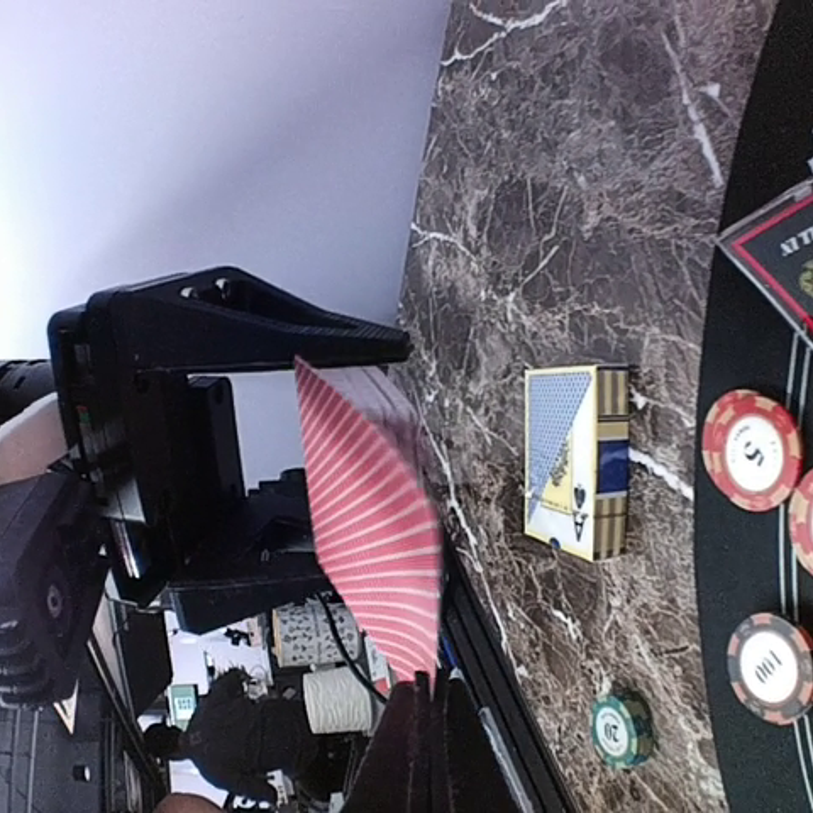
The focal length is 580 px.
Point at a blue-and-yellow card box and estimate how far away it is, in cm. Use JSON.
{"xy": [576, 405], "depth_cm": 26.5}
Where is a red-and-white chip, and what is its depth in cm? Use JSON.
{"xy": [751, 436], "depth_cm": 17.9}
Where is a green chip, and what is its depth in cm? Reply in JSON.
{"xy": [622, 732], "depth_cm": 23.7}
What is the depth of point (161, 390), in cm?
16.1
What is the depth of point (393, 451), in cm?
12.3
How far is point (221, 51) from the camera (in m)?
0.438
